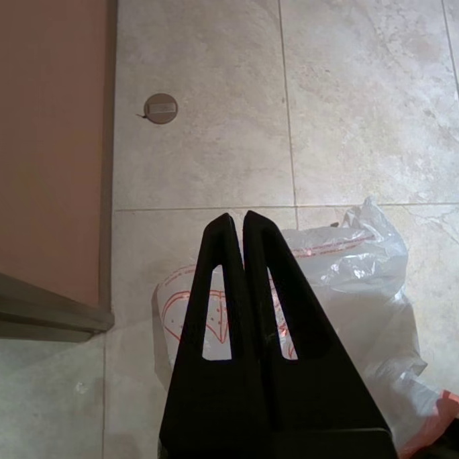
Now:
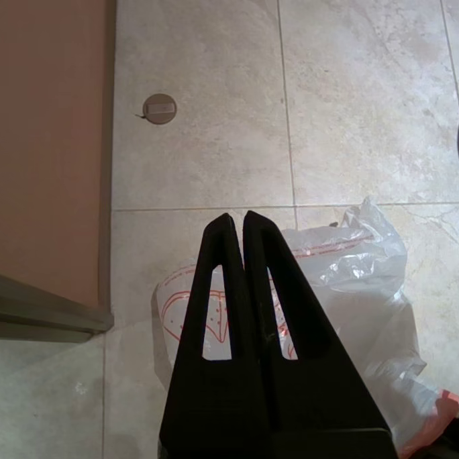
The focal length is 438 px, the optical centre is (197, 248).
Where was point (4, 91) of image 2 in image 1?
[6, 90]
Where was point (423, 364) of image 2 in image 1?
[423, 364]
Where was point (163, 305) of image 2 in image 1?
[163, 305]
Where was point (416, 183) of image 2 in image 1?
[417, 184]
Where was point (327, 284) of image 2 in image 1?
[327, 284]
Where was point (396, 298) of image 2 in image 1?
[396, 298]
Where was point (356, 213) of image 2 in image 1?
[357, 214]
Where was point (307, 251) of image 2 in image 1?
[308, 251]
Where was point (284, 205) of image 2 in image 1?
[284, 205]
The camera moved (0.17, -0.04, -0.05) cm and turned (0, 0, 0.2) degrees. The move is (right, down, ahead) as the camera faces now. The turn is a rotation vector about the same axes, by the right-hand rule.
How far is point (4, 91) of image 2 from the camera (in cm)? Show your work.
Match in image 1: (6, 90)
Lens distortion: small
Corrected for the turn = (6, 90) rotated by (0, 0, -0.2) degrees = (5, 91)
Shift in x = 5 - 4 = 1 px, too small to triangulate
Depth: about 33.3 cm
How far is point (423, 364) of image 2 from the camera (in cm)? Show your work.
Match in image 1: (423, 364)
Lens distortion: small
Corrected for the turn = (423, 364) rotated by (0, 0, -0.2) degrees = (423, 363)
Shift in y = 363 - 364 = -1 px, too small to triangulate
Depth: about 58.6 cm
